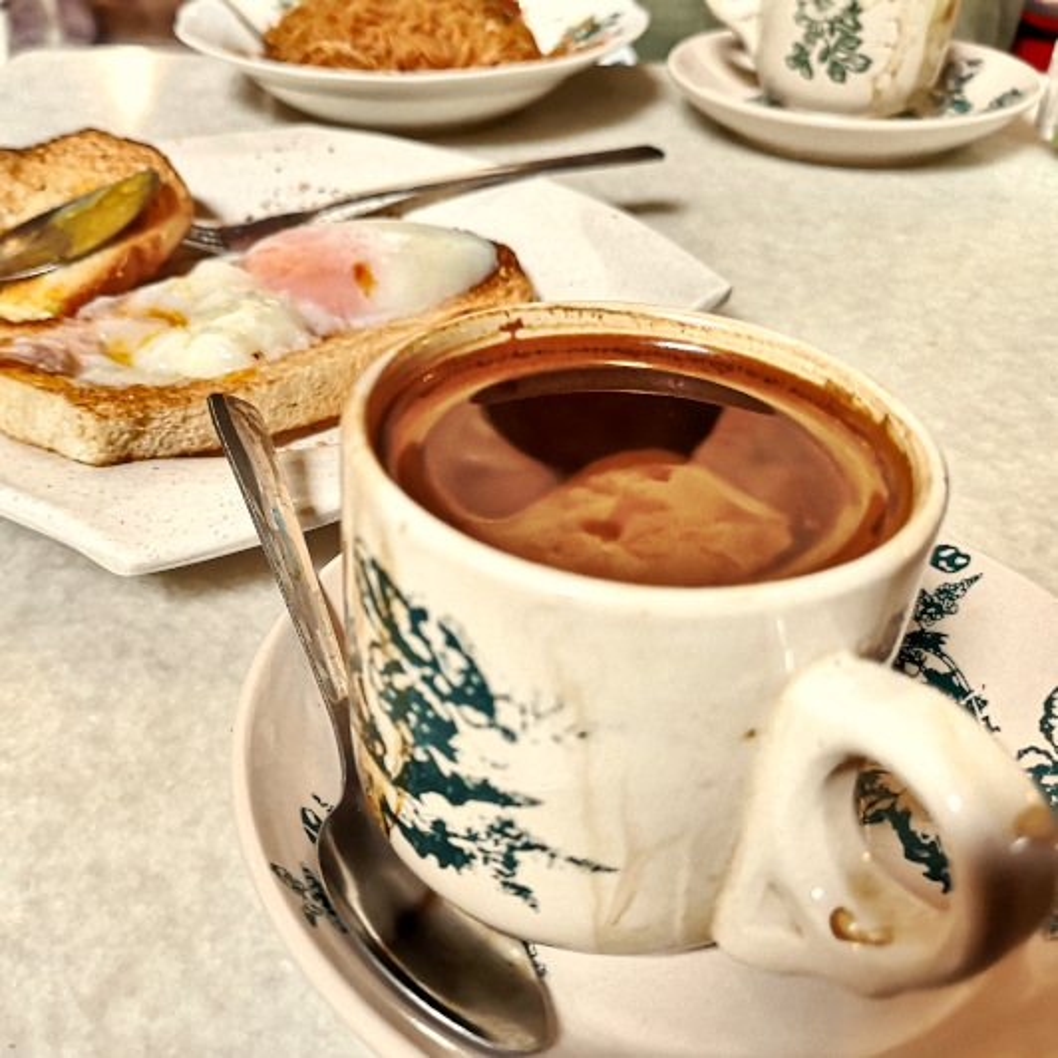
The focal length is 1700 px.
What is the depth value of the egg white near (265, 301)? approximately 0.415 meters
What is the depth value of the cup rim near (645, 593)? approximately 0.239 meters
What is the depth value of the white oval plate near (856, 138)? approximately 0.561 meters
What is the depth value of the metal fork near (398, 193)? approximately 0.495 meters
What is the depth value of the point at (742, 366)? approximately 0.296 meters
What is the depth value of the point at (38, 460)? approximately 0.362 meters
